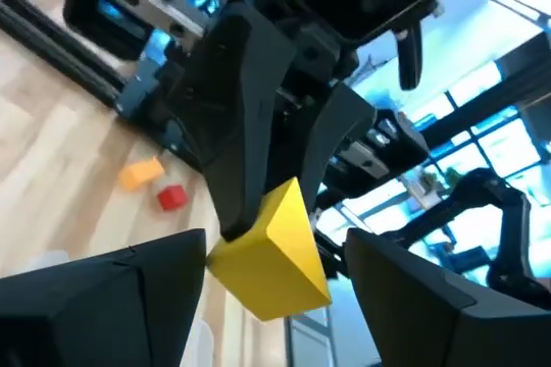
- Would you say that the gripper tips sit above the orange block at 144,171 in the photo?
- No.
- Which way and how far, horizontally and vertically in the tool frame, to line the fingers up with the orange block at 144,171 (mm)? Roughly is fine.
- To line the gripper up with the orange block at 144,171 in its own frame, it should move 160 mm to the left and 88 mm down.
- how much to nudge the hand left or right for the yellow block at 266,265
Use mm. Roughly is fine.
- Relative to the jaws, the side-to-side position of the yellow block at 266,265 is 4 mm to the left.
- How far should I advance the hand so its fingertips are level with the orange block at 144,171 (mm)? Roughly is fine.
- The remaining forward travel before the fingers are even with the orange block at 144,171 is 364 mm.
